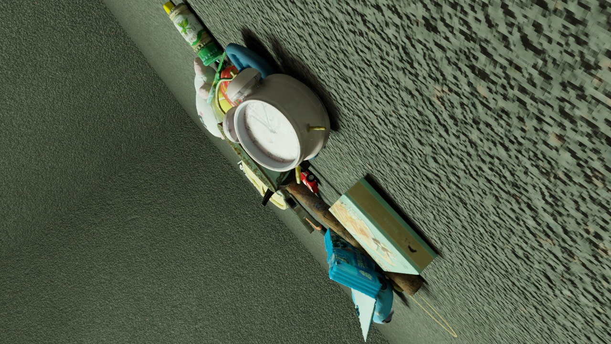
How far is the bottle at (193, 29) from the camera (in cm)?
77.6
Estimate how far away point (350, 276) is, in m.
0.808
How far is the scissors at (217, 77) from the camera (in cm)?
80.8
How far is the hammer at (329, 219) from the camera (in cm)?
79.8
